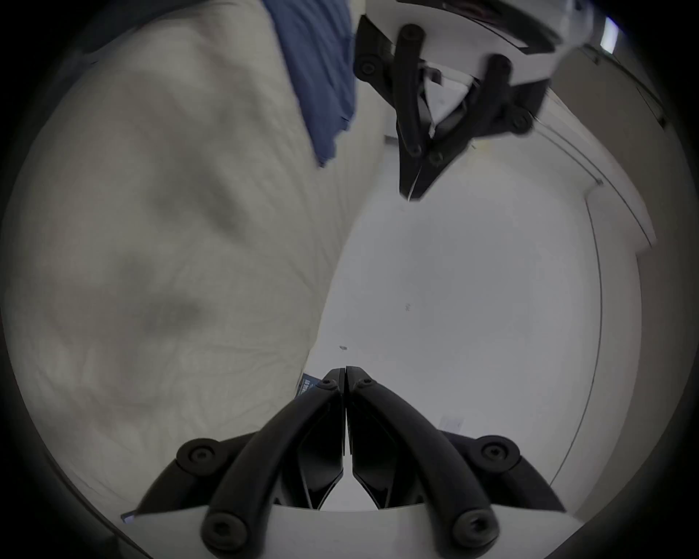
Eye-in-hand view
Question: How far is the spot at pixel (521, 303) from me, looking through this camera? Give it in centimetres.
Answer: 113

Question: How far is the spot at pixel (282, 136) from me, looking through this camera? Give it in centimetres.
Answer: 29

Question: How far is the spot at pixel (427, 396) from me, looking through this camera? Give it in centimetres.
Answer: 103

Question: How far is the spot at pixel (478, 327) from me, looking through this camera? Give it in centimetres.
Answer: 112

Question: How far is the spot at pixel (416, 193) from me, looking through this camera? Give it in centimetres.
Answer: 11

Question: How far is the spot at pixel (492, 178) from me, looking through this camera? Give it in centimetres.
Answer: 143

